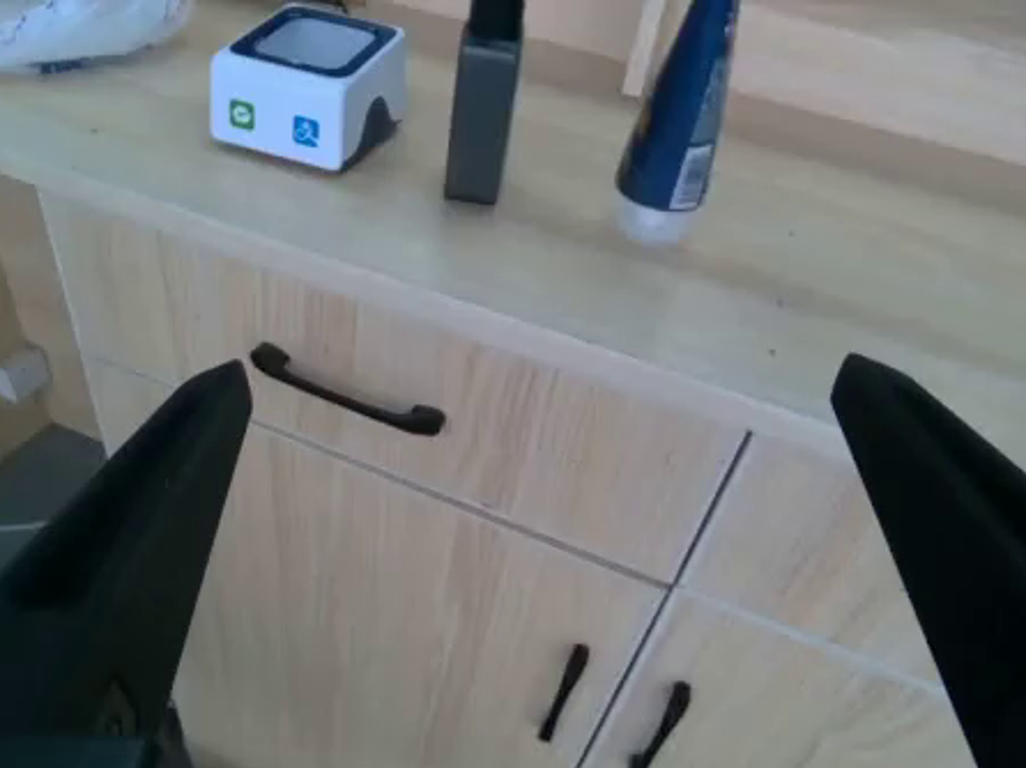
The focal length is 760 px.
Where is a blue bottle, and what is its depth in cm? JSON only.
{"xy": [665, 169], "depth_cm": 43.1}
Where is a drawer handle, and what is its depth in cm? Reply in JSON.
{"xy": [419, 421], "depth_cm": 43.7}
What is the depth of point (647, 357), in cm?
38.2
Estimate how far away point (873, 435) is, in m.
0.111
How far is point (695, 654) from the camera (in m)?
0.496
